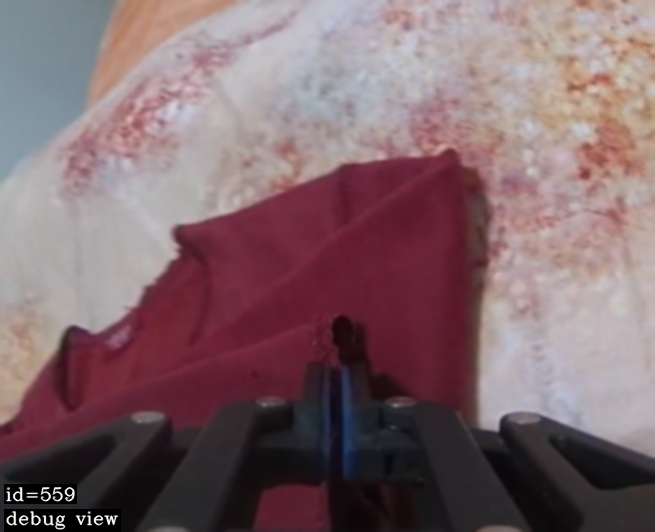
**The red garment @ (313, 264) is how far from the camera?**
21.4 centimeters

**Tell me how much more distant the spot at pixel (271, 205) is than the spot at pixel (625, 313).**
10.2 centimeters

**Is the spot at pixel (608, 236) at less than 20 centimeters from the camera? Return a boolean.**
True

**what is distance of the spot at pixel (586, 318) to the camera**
15.7 centimeters

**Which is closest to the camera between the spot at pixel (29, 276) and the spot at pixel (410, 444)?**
The spot at pixel (410, 444)

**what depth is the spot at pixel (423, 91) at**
22.3 centimeters

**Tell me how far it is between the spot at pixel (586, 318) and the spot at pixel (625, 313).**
1.2 centimeters

